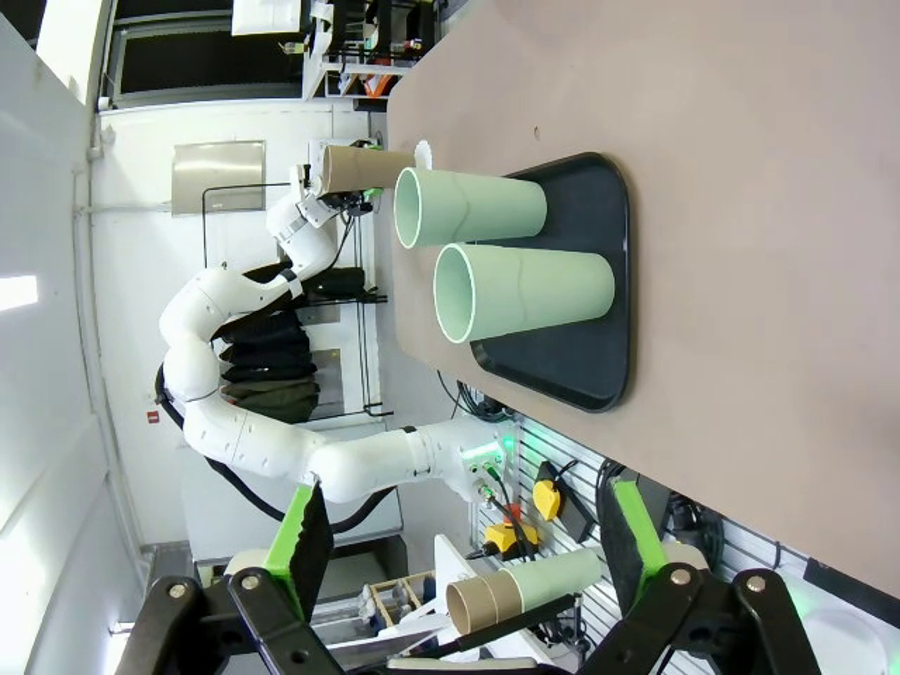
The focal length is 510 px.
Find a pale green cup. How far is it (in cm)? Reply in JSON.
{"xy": [495, 291], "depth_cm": 41.1}
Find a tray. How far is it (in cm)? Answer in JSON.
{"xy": [577, 364], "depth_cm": 54.8}
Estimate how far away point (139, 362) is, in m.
3.73
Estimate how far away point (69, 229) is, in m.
3.11
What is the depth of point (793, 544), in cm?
30.4
